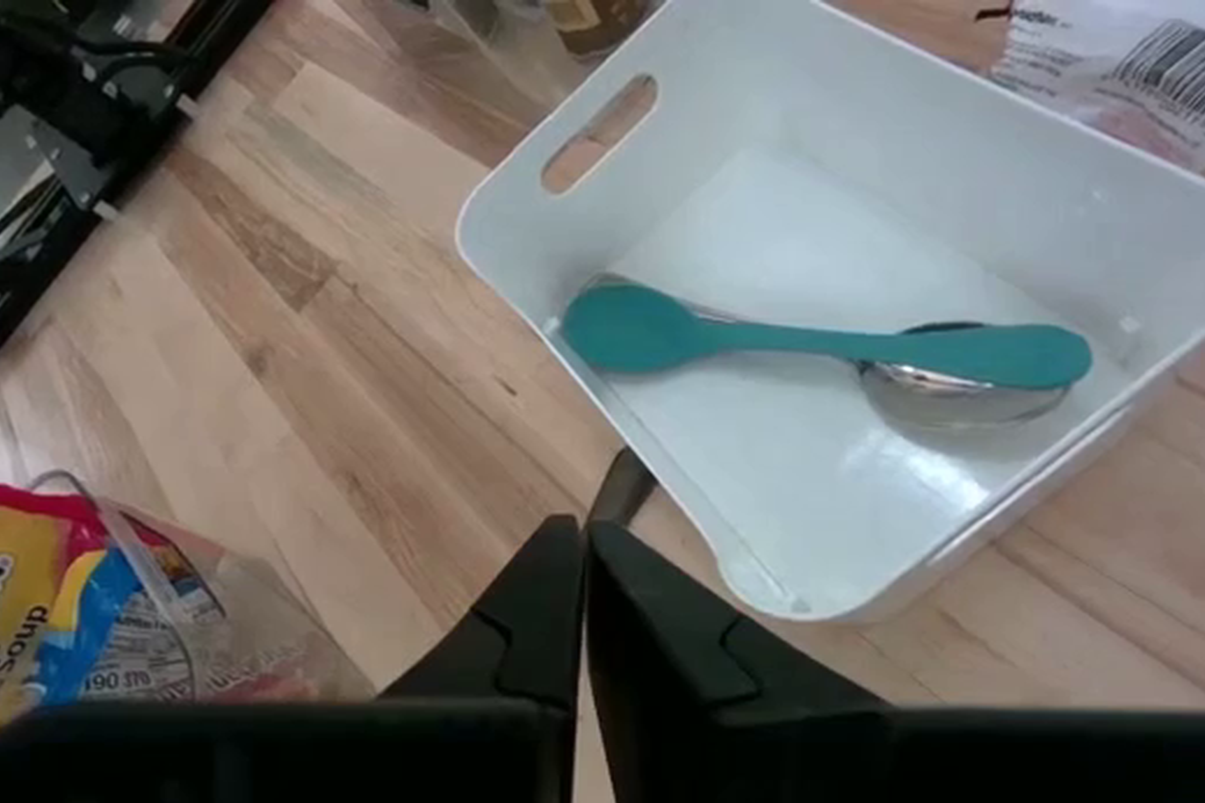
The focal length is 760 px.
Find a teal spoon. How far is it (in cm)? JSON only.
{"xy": [635, 333], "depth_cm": 30.3}
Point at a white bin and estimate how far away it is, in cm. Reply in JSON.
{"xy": [841, 189], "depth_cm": 29.5}
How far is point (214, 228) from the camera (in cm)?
52.4
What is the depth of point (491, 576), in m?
0.314
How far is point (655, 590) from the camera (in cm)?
7.9
